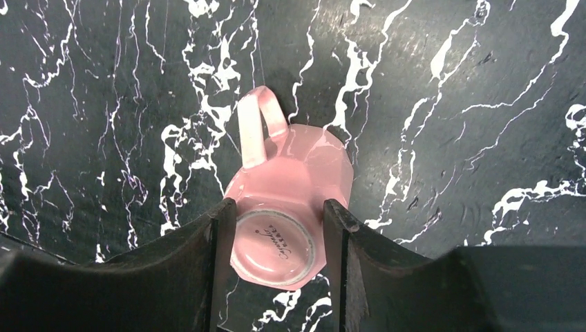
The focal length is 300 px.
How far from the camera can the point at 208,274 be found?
0.325ft

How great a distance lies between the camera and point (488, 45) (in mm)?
199

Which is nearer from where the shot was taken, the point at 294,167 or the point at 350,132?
the point at 294,167

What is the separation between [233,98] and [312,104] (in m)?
0.07

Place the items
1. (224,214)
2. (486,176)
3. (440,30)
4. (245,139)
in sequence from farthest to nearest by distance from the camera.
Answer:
(486,176) → (440,30) → (245,139) → (224,214)

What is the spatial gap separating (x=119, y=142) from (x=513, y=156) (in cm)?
33.4

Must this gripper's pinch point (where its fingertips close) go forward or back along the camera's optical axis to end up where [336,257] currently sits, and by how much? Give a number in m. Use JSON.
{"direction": "back", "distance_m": 0.047}

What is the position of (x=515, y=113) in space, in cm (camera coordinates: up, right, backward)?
(3.9, 15.8, -21.1)

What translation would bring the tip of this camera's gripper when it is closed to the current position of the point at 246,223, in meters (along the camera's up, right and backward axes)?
(-0.009, -0.015, 0.002)

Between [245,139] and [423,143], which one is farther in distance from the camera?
[423,143]

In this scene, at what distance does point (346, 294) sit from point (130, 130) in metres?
0.26

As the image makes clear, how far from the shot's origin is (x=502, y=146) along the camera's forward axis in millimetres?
220

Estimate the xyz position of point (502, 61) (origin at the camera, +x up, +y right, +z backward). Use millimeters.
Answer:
(73, 142, -201)

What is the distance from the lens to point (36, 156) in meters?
0.31

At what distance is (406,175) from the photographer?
241mm

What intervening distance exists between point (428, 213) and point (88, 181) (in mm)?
329

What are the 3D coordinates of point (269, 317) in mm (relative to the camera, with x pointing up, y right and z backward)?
(-161, -26, -324)

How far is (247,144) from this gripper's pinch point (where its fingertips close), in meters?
0.04

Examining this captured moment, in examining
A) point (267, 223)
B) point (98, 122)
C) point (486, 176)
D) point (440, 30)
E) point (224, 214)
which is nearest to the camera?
point (224, 214)

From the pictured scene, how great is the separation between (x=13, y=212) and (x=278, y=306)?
12.69 inches

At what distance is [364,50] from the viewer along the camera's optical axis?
215 mm

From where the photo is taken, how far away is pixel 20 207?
337mm

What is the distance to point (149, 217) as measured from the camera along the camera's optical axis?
306 millimetres

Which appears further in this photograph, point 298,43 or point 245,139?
point 298,43

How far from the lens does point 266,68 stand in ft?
0.76

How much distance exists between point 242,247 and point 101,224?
0.824 ft

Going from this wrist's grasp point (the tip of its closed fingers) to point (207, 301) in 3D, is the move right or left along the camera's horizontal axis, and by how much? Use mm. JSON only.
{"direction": "left", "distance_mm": 20}
